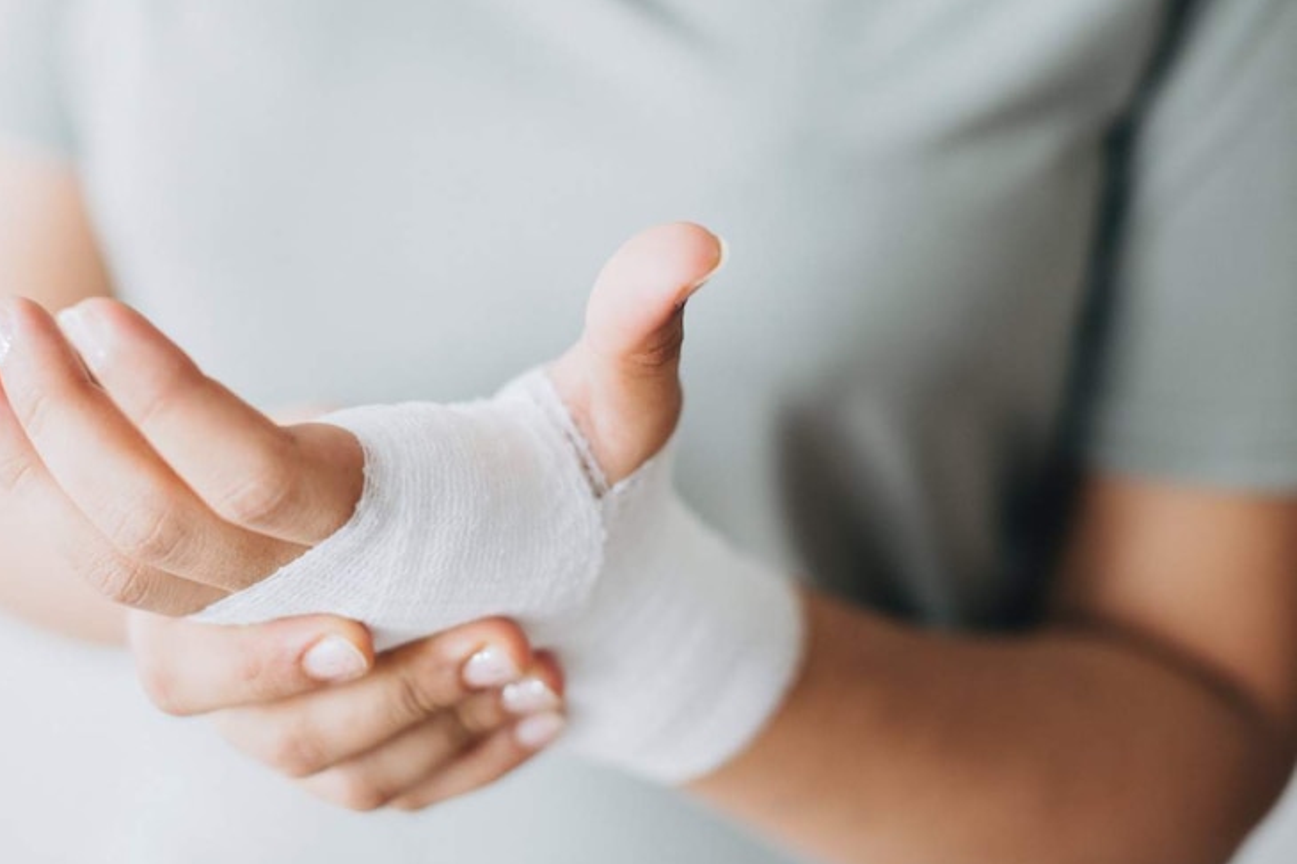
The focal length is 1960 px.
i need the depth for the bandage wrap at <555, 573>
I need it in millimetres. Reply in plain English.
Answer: Estimated at 462 mm.
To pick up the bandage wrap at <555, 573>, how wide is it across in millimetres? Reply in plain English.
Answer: Just about 64 mm.
